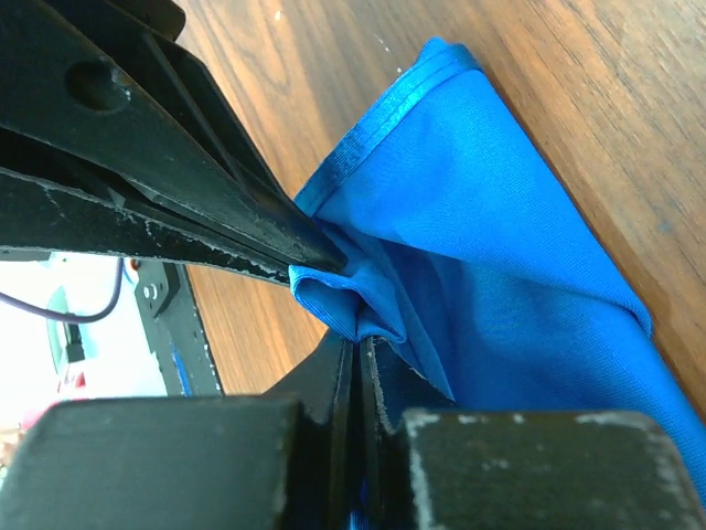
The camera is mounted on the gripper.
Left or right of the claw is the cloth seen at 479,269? Right
